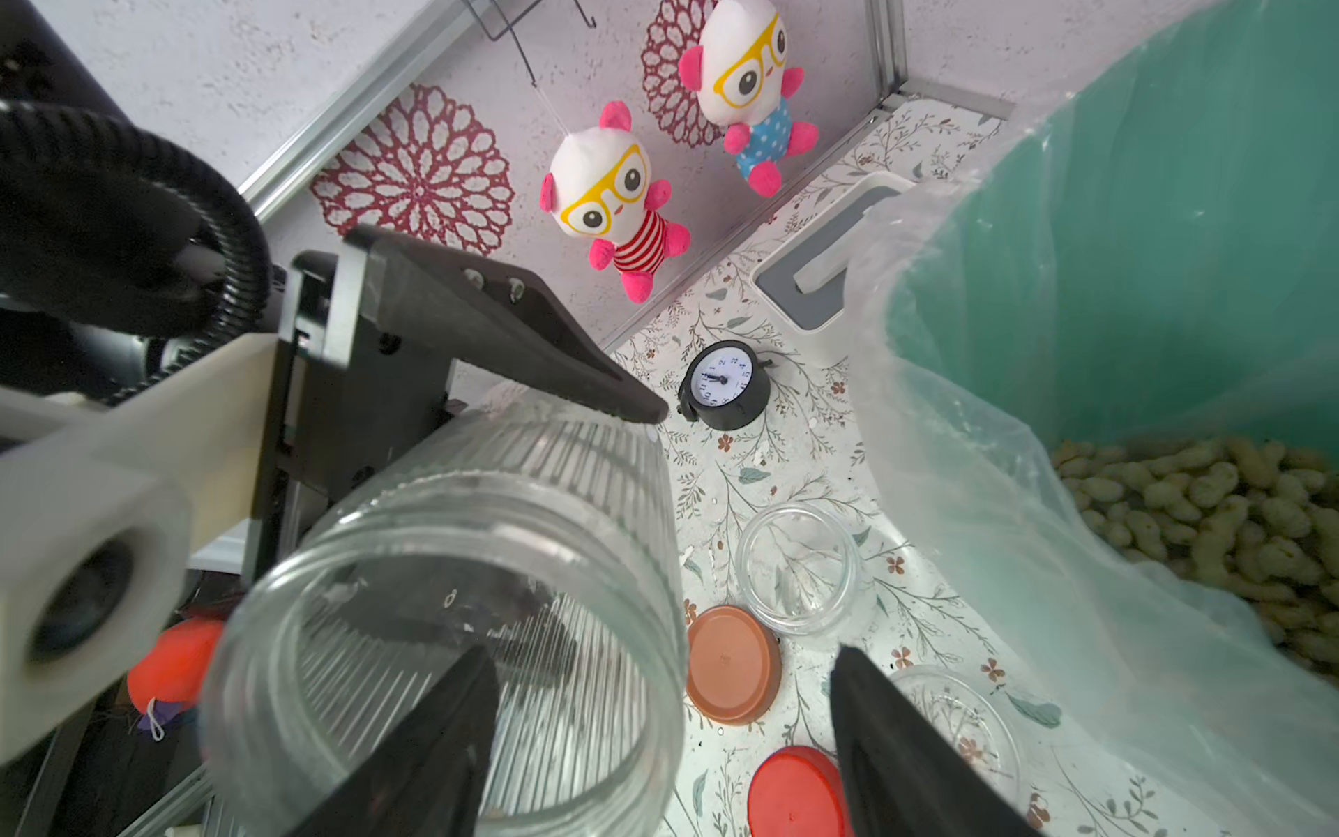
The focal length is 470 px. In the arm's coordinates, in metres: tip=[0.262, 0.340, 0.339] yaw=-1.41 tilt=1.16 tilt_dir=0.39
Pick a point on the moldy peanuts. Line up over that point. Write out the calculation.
Moldy peanuts: at (1196, 501)
Spot straight below the gripper: (885, 755)
Offset right in the picture ≈ 0.200 m
Offset up in the picture ≈ 0.104 m
Picture right, in the arm's axes = (cos(yaw), sin(yaw)) = (cos(-1.41), sin(-1.41)) = (0.160, -0.987)
Picture up, in the arm's axes = (-sin(yaw), cos(yaw)) = (0.987, 0.160)
Move = offset right × picture right + offset up × picture up = 0.200 × (0.160, -0.987) + 0.104 × (0.987, 0.160) = (0.135, -0.181) m
New position = tip + move = (0.262, 0.340) + (0.135, -0.181) = (0.397, 0.159) m
Length of the move = √(0.135² + (-0.181)²) = 0.226 m
Lined up already (within 0.02 m)? 0.226 ≥ 0.02, so no
